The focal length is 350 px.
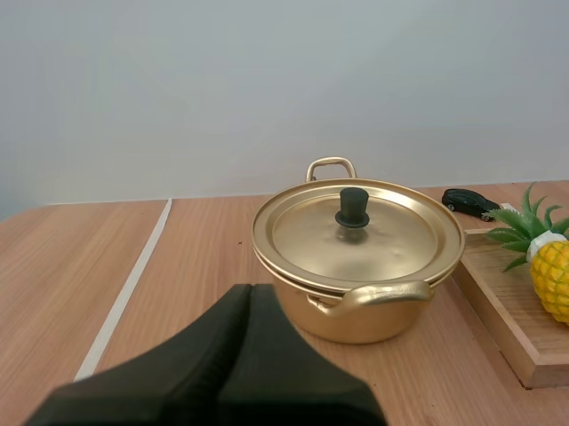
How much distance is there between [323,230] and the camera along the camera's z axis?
0.913 feet

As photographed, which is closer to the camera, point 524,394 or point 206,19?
point 524,394

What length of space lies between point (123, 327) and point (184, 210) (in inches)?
7.91

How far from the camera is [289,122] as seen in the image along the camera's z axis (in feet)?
1.478

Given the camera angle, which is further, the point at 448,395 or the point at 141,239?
the point at 141,239

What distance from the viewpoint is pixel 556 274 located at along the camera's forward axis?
0.256 meters

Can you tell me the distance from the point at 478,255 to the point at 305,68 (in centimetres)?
28.6

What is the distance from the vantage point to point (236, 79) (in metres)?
0.419

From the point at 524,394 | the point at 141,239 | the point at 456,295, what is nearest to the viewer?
the point at 524,394

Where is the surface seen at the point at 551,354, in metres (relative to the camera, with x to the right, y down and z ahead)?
(0.188, 0.103, 0.247)

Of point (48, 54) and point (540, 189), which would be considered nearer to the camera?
point (48, 54)

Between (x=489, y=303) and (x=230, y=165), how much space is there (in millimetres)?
345

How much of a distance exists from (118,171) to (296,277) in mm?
361

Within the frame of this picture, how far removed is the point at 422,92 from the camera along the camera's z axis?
43.7cm

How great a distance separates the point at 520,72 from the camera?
0.428m

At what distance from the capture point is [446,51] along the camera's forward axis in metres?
0.412

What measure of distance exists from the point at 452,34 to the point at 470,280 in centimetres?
28.9

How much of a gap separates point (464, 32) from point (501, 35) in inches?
1.80

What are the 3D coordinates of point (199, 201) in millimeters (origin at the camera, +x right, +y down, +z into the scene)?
(-129, -16, 491)

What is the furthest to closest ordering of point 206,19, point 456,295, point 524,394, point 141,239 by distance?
point 141,239, point 206,19, point 456,295, point 524,394

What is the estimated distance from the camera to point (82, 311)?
1.025 feet

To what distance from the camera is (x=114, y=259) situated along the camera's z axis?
380 mm

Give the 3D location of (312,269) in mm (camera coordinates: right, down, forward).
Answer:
(15, 41, 245)
